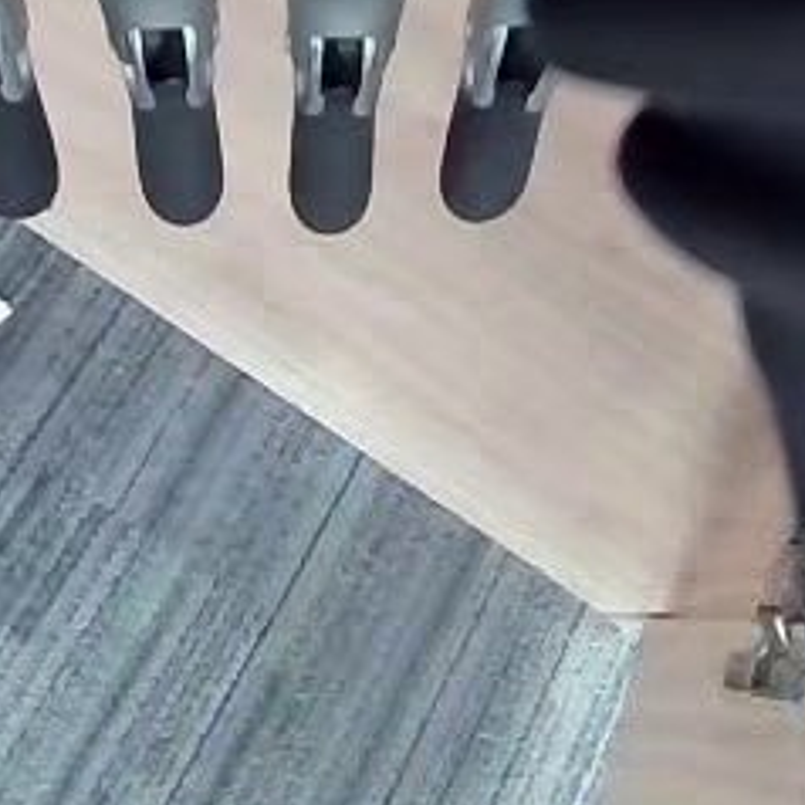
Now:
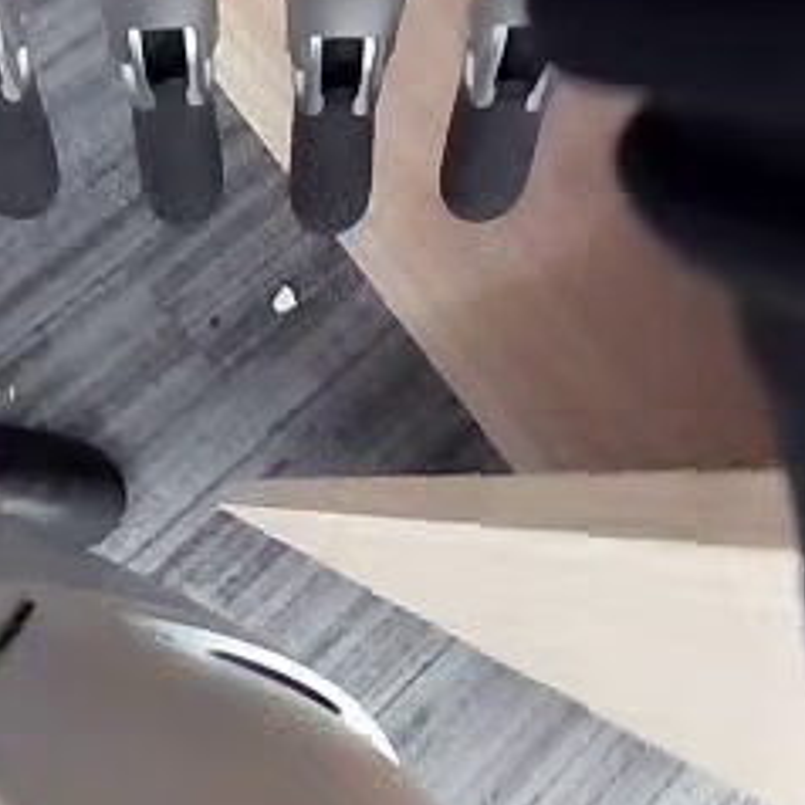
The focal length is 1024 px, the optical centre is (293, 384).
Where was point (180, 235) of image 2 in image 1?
out of view
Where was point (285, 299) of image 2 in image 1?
out of view
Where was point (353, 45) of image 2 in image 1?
on the gripper
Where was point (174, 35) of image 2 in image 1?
on the gripper
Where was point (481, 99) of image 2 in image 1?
on the gripper
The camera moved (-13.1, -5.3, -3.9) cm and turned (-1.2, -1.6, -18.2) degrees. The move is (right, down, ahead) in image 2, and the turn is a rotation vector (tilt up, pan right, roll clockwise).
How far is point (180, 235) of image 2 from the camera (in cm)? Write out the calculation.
Match in image 1: out of view, so can't triangulate
Estimated depth ≈ 64.0 cm
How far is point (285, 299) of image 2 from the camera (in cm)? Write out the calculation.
Match in image 1: out of view, so can't triangulate
Estimated depth ≈ 65.8 cm
